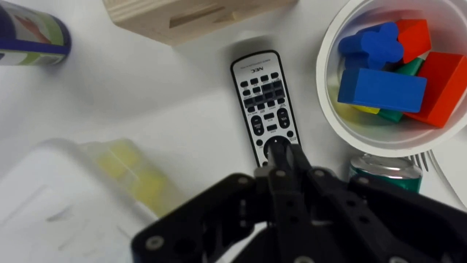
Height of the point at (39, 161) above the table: 12.8 cm
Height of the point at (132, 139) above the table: 0.0 cm
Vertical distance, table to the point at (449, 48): 2.9 cm
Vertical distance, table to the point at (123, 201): 12.5 cm
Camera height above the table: 28.3 cm
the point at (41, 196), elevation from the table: 12.8 cm
